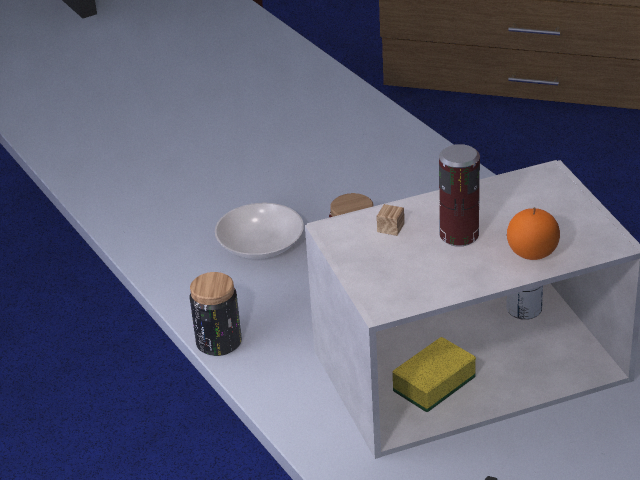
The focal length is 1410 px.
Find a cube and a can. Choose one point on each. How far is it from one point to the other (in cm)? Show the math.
Cube: at (390, 220), depth ~ 191.7 cm
Can: at (459, 194), depth ~ 184.7 cm
Difference in the image plane ~ 9.3 cm
Depth difference = 191.7 - 184.7 = 7.0 cm
Distance = sqrt(difference in the image plane**2 + depth difference**2) = sqrt(9.3**2 + 7.0**2) = 11.6 cm
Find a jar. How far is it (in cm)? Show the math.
Position in the image: (215, 314)
Opposite edges: (210, 272), (220, 355)
Span in pixels = sqrt((220 - 210)**2 + (355 - 272)**2) = 84 px
True span ~ 12.5 cm
Distance from the camera = focal length * true span / span in pixels = 1410 * 12.5 / 84 = 209.8 cm
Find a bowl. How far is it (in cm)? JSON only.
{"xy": [259, 230], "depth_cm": 234.6}
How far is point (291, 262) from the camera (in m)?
2.277
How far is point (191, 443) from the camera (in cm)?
281.5
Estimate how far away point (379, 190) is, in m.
2.429
